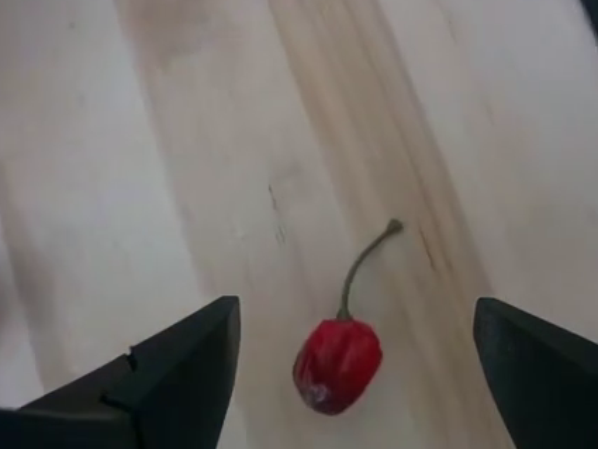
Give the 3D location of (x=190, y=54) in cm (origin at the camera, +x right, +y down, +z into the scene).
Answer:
(-3.2, -5.1, 13.8)

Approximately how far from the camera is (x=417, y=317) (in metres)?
0.127

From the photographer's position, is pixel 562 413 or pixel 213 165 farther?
pixel 213 165

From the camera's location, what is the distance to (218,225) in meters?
0.130

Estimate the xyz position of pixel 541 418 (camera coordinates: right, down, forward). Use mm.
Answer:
(43, 34, 78)

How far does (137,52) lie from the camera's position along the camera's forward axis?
0.138 meters

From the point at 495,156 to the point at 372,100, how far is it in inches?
1.62

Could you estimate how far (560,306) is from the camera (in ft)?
0.424

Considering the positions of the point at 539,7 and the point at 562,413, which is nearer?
the point at 562,413

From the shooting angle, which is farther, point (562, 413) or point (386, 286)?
point (386, 286)

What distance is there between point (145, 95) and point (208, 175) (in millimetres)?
31

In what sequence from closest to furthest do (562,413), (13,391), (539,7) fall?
(562,413)
(13,391)
(539,7)

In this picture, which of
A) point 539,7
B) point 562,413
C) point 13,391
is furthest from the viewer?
point 539,7

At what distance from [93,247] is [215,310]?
0.051 metres

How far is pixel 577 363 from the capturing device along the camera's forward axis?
0.225ft

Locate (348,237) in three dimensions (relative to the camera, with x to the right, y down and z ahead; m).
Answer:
(0.014, 0.004, 0.131)

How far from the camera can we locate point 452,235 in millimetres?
132

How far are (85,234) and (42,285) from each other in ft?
0.057

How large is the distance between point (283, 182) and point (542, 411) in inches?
3.37

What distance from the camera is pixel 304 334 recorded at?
126mm

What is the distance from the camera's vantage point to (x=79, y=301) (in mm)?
125

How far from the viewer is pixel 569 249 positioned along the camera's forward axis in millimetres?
132
